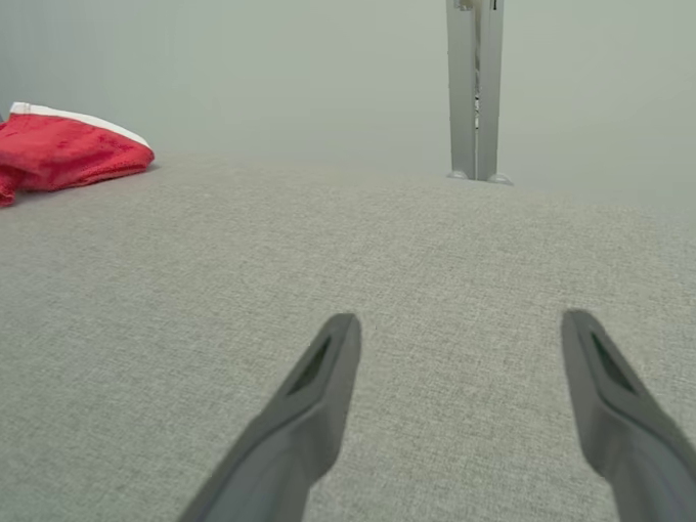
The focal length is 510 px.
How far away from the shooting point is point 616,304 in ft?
0.85

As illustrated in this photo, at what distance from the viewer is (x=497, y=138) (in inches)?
29.27

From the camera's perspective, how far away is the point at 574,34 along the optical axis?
62.4 centimetres

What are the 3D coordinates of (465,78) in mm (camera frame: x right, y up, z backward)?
(167, 262, -721)

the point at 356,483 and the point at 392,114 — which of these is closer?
the point at 356,483

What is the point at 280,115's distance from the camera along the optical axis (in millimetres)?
894

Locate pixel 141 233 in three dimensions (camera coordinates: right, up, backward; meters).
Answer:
(-0.151, 0.019, -0.407)

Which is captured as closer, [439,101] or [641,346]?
[641,346]

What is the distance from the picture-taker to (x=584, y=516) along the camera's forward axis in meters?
0.17

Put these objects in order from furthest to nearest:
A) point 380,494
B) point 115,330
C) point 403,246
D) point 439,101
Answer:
1. point 439,101
2. point 403,246
3. point 115,330
4. point 380,494

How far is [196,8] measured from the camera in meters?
0.86

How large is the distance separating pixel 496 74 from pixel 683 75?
0.24 metres

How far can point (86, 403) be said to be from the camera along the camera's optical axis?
26.3 centimetres

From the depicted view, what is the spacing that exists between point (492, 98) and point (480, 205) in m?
0.39

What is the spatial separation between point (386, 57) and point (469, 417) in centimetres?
65.8

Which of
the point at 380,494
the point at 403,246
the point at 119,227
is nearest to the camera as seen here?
the point at 380,494

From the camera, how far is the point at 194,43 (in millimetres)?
893

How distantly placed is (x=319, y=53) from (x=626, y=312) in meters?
0.68

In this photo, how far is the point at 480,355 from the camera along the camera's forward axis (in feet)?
0.80

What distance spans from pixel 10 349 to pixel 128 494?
14.2cm

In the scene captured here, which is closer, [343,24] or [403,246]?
[403,246]

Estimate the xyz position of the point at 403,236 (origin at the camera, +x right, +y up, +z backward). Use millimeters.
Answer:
(38, 16, -352)

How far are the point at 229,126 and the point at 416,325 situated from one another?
776 millimetres
